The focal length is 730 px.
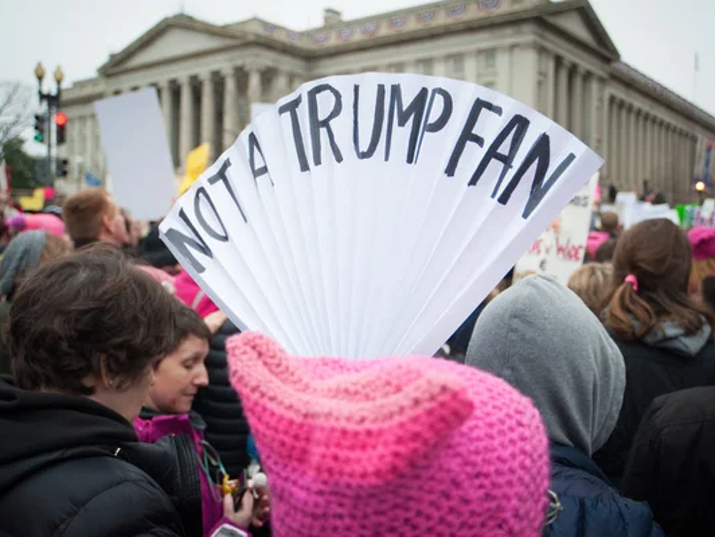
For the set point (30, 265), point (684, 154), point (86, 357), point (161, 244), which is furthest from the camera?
point (684, 154)

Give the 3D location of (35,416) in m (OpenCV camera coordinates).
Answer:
(-0.68, 0.31, 1.55)

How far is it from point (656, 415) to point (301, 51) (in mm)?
51125

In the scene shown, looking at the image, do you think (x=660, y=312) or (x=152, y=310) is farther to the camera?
(x=660, y=312)

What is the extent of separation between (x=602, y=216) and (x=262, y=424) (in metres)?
8.32

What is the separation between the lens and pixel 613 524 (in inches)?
58.7

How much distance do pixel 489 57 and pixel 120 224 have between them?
42305 mm

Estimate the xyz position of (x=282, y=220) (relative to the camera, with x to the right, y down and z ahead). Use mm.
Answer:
(-138, -90, 1350)

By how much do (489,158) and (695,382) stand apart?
1.85 metres

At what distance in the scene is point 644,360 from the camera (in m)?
2.74

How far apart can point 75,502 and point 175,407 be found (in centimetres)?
147

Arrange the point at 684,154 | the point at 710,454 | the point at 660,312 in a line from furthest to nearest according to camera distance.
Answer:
the point at 684,154
the point at 660,312
the point at 710,454

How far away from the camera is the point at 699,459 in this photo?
6.59 feet

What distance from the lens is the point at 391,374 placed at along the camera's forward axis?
0.88m

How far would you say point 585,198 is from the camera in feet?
21.5

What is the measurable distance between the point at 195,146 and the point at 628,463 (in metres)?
55.5

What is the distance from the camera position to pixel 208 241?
1.41m

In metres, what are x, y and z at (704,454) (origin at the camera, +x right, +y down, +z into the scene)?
(0.96, 0.51, 2.00)

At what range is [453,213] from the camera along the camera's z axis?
1272mm

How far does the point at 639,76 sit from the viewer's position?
6082cm

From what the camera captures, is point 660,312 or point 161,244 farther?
point 161,244

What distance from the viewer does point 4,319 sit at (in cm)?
360

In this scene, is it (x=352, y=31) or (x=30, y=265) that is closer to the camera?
(x=30, y=265)
